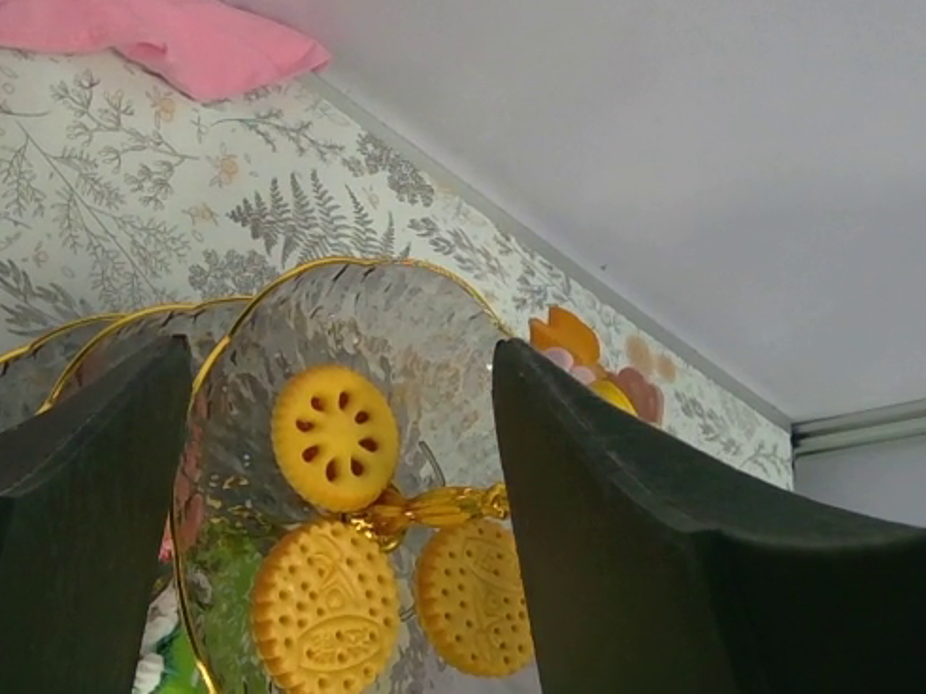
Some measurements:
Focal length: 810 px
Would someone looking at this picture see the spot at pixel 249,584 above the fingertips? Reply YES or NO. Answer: NO
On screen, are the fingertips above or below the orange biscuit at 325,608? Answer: above
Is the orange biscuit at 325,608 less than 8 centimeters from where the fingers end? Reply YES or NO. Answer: NO
